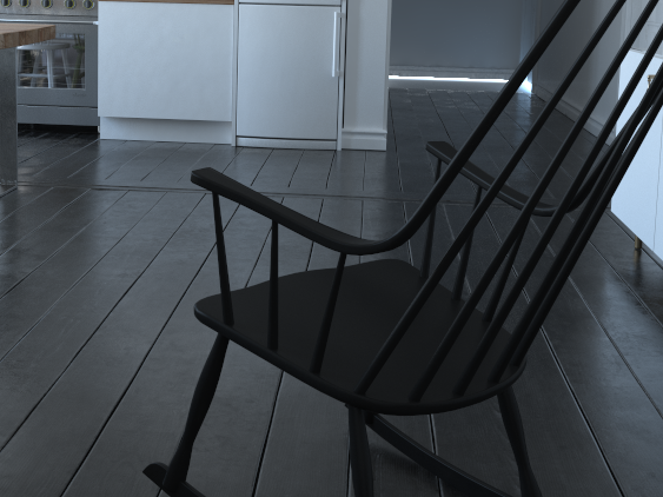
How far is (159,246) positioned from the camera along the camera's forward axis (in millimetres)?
3680

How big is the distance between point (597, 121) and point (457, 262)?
3394 millimetres

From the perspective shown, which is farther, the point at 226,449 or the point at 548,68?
the point at 548,68

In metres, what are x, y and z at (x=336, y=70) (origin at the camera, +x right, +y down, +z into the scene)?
(0.03, -0.99, 5.71)

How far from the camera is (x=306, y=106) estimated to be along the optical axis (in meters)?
5.79

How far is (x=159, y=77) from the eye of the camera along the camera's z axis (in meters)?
5.81

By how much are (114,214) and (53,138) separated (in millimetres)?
2028

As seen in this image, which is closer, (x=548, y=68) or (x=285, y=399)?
(x=285, y=399)

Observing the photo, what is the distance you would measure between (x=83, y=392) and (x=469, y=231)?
50.5 inches

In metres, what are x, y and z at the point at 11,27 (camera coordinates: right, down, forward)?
(-1.39, -0.95, 4.37)

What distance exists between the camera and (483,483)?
1994 mm

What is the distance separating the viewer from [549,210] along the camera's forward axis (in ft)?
5.79

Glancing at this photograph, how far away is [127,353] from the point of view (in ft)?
8.72

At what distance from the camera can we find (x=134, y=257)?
11.6ft

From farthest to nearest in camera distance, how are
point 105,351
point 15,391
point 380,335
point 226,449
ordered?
point 105,351, point 15,391, point 226,449, point 380,335

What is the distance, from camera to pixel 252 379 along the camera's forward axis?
2.53 meters

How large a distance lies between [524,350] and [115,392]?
41.8 inches

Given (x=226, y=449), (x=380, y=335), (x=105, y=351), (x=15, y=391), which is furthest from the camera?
(x=105, y=351)

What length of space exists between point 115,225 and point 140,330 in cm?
122

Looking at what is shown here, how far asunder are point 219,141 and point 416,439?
12.9ft

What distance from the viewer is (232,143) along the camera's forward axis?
588 cm

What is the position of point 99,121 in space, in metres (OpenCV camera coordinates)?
(-1.38, -0.75, 6.07)

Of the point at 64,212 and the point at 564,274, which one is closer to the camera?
the point at 564,274
